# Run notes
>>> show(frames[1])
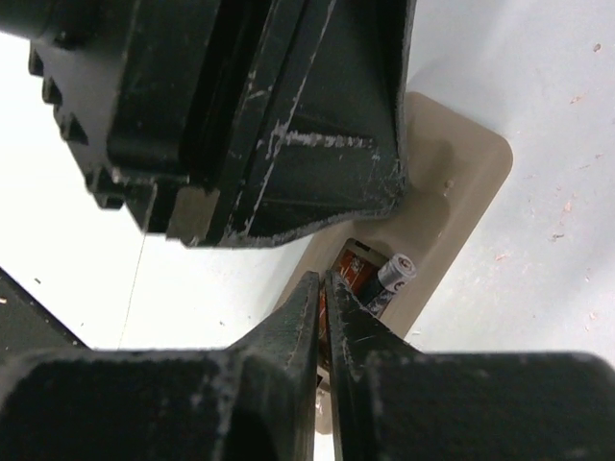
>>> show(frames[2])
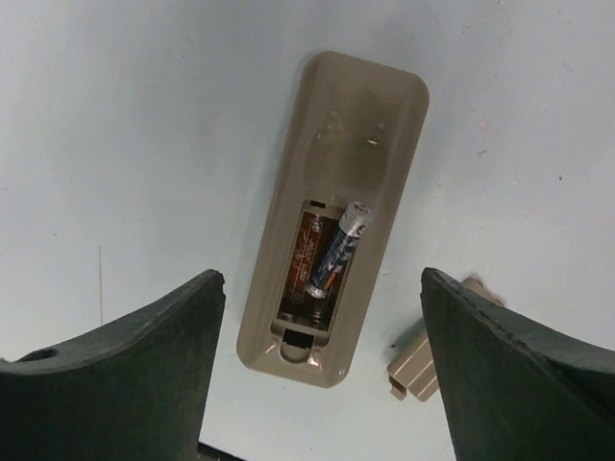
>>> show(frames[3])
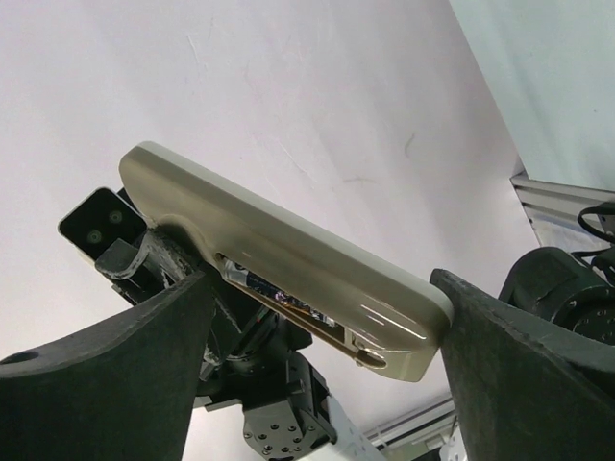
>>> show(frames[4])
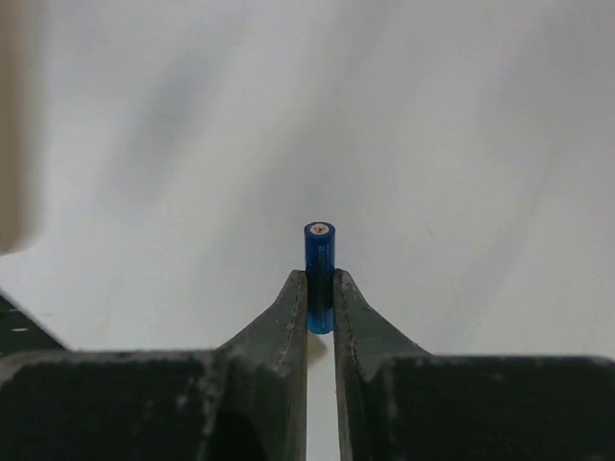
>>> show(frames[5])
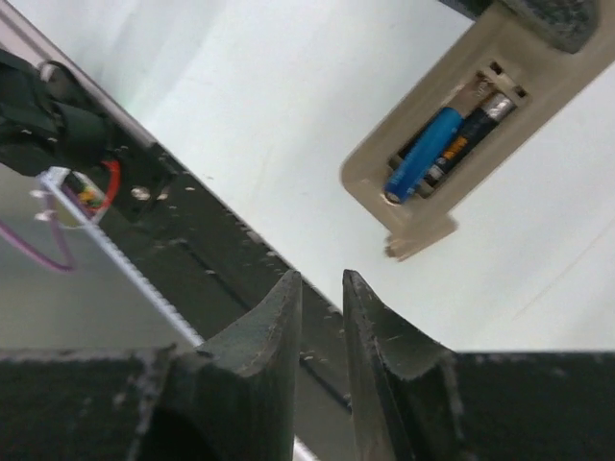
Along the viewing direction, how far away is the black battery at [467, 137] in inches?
Approximately 6.4 in.

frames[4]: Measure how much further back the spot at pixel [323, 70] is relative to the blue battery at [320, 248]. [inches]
8.7 in farther.

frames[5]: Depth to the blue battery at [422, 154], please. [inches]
Maybe 6.3 in.

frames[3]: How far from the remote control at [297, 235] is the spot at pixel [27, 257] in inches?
roughly 27.7 in

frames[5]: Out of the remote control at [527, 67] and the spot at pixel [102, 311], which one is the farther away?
It's the spot at pixel [102, 311].

